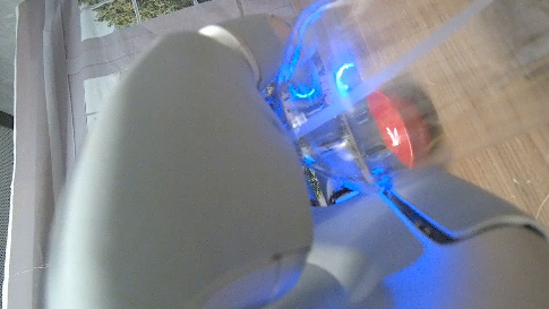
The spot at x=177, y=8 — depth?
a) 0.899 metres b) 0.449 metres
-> a
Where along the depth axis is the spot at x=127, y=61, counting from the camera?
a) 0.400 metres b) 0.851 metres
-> b
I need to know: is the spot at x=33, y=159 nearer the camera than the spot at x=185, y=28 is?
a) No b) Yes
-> b
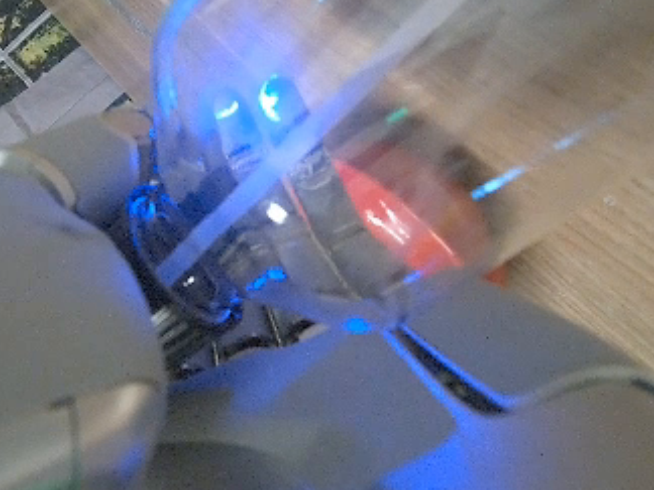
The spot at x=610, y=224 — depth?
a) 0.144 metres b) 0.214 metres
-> b
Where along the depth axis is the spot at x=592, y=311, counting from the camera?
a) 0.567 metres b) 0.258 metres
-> b
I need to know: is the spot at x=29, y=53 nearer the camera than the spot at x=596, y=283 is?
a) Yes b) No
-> b
